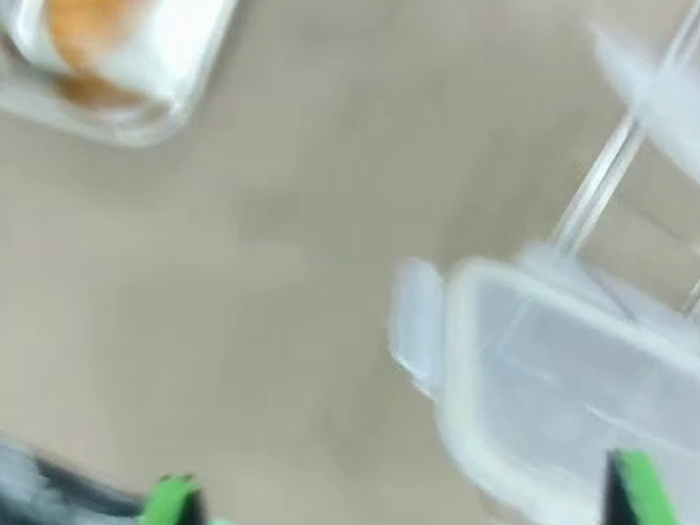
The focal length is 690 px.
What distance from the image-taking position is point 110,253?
14.04 inches

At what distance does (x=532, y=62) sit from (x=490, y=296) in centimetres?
11.4

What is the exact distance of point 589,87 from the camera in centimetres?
31.9

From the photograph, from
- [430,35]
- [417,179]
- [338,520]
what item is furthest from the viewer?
[338,520]

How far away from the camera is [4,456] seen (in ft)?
1.900

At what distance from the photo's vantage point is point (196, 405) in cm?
38.7

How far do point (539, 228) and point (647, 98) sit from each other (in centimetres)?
15.2

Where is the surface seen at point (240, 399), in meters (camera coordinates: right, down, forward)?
(-0.062, 0.076, 0.385)

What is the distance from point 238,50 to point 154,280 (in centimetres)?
12.7

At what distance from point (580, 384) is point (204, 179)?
20.3 centimetres

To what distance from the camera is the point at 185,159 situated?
13.33 inches

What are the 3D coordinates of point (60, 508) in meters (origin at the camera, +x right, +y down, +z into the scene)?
(-0.280, 0.226, 0.596)

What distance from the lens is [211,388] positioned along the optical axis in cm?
38.3

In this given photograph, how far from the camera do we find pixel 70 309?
368 mm

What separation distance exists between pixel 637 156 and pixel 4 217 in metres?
0.334

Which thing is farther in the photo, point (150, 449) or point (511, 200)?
point (150, 449)

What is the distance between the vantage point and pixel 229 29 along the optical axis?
31.6cm

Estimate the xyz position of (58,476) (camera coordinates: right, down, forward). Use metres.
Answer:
(-0.267, 0.186, 0.573)

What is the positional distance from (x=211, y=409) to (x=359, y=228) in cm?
13.6

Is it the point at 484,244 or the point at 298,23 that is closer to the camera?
the point at 298,23

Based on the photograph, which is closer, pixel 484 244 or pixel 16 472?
pixel 484 244

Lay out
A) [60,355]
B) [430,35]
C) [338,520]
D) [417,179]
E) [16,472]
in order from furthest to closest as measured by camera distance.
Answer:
[16,472], [338,520], [60,355], [417,179], [430,35]

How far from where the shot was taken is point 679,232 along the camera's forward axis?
1.116 ft
